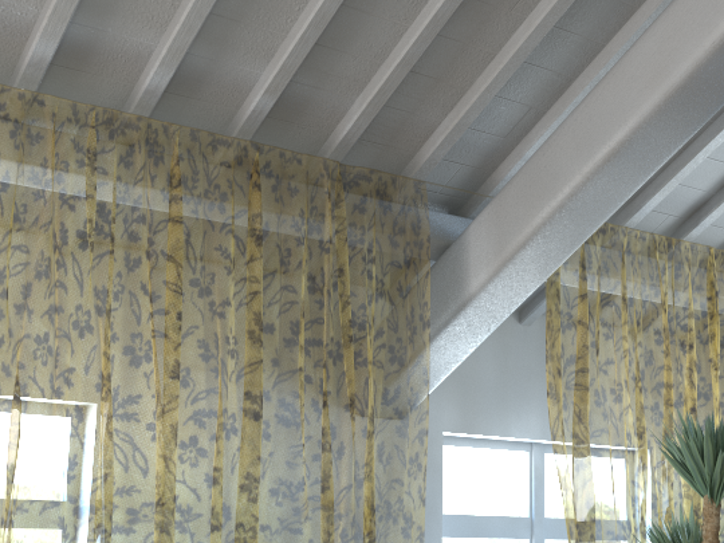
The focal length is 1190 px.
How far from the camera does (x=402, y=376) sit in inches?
414

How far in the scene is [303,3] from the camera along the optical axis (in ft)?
14.2

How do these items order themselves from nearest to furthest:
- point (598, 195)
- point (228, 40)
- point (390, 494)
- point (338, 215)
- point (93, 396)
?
point (228, 40) < point (598, 195) < point (93, 396) < point (390, 494) < point (338, 215)

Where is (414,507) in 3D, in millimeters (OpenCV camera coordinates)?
(448, 1989, 9982)

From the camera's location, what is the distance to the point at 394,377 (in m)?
10.5

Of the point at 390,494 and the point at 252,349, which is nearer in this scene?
the point at 390,494

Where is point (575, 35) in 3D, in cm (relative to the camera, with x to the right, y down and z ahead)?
(86, -95, 477)

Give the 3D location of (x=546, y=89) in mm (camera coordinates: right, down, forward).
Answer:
(778, -769, 4995)

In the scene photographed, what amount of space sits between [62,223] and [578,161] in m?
6.25

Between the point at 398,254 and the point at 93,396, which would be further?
the point at 398,254

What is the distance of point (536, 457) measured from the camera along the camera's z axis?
21.2 ft

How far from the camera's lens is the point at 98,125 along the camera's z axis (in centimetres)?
1007

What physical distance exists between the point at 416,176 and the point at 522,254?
61cm

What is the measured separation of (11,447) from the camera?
17905mm

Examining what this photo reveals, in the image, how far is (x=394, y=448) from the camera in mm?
10574

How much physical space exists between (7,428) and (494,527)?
15.6ft

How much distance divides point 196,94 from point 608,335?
321 inches

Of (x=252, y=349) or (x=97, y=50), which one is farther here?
(x=252, y=349)

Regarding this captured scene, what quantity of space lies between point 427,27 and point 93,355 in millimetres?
6020

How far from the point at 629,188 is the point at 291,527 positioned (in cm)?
596

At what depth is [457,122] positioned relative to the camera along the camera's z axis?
16.2ft

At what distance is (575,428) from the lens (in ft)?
52.7

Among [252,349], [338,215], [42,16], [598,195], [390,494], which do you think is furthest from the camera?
[338,215]
